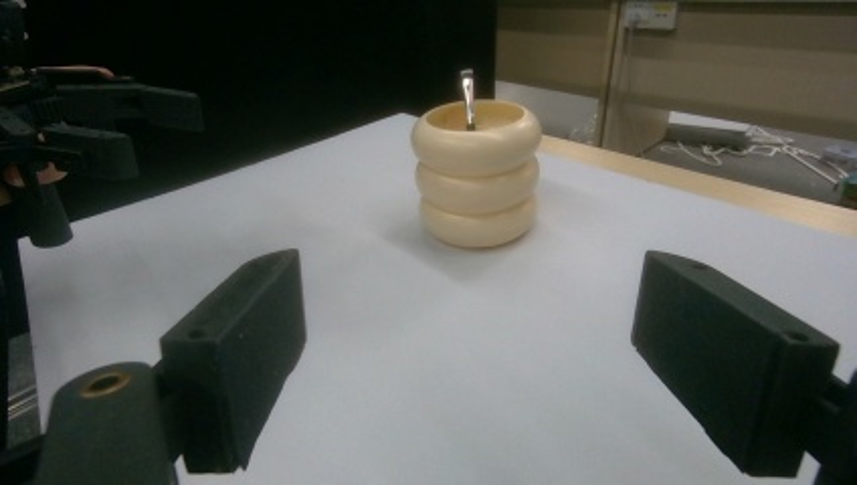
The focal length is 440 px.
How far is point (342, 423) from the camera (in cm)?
23.8
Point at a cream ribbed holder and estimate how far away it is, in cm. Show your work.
Pixel: (478, 166)
Opposite edges: (416, 182), (538, 166)
Apparent size = sqrt((538 - 416)^2 + (182 - 166)^2) = 123 px
Real size ≈ 9.8 cm
Depth = focal length * real size / apparent size = 440 * 9.8 / 123 = 35.1 cm
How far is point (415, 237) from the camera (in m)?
0.391
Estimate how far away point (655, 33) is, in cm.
156.0
